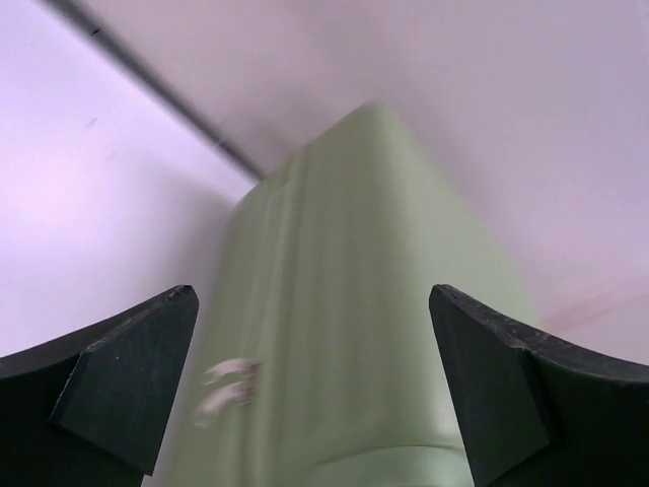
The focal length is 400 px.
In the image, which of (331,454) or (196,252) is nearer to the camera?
(331,454)

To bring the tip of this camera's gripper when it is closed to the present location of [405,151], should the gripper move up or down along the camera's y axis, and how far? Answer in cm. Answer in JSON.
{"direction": "up", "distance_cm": 11.2}

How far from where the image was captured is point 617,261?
2.464 feet

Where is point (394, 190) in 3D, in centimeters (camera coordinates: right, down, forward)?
(6.9, -4.7, 34.1)

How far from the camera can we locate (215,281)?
0.457 meters

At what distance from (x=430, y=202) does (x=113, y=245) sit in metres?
0.313

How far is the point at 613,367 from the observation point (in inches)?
2.63

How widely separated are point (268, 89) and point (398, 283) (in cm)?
39.4

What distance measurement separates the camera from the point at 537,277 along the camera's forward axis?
0.789 metres

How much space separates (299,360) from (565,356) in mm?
238

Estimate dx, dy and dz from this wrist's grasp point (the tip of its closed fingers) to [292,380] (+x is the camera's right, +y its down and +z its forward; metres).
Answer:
(-0.011, 0.084, 0.140)

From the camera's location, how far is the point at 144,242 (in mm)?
409

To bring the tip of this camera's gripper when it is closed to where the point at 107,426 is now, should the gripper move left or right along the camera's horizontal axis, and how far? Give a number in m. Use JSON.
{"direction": "left", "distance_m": 0.043}

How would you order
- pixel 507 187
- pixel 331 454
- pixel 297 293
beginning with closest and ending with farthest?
1. pixel 331 454
2. pixel 297 293
3. pixel 507 187

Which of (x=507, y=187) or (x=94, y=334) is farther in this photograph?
(x=507, y=187)

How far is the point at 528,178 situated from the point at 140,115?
59.0 centimetres

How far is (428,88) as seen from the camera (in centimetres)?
54.7

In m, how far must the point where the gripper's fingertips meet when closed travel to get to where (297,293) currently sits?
0.193

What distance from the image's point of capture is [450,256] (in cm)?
36.3

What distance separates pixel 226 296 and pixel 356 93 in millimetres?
339

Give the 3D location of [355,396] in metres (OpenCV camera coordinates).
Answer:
(0.025, 0.095, 0.247)

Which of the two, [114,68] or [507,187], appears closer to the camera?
[114,68]

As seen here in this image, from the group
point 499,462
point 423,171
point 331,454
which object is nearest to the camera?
point 499,462

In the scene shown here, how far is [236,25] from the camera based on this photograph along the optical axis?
1.658 ft

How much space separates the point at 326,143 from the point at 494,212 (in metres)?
0.385

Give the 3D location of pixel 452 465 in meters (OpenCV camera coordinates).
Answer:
(0.075, 0.120, 0.211)

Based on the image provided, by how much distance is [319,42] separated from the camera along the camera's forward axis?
51.3cm
